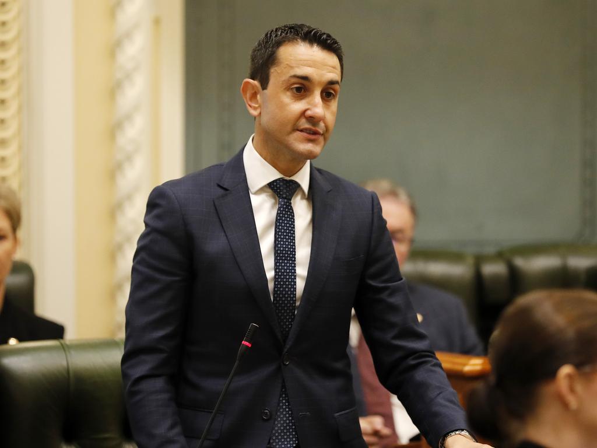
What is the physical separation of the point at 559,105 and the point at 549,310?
727 centimetres

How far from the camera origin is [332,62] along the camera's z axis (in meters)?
3.60

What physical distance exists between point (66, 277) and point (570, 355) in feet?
15.5

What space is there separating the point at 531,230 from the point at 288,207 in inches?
238

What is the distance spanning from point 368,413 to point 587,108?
451 cm

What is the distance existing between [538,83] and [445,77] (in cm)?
56

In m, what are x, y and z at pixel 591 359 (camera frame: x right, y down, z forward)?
(0.41, 0.19, 2.42)

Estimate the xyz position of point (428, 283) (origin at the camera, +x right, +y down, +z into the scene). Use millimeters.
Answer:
(588, 271, 7781)

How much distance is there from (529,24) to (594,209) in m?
1.13

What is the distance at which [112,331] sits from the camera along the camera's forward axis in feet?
23.9

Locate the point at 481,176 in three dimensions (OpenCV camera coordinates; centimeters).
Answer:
(101, -26, 945)

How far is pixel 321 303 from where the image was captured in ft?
11.8

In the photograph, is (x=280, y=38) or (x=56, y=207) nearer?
(x=280, y=38)

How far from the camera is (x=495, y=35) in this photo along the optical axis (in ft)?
30.6

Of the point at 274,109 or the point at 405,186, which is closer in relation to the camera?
the point at 274,109

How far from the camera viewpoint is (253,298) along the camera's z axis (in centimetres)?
349

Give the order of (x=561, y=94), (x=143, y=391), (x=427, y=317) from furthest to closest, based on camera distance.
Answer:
(x=561, y=94)
(x=427, y=317)
(x=143, y=391)

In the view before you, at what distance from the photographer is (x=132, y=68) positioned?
7.11 m

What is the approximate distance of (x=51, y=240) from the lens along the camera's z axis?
6.88 m

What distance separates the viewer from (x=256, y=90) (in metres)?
3.74

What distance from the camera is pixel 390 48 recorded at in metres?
9.16

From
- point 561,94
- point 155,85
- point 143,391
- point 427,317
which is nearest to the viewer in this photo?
point 143,391

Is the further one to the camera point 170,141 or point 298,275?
point 170,141
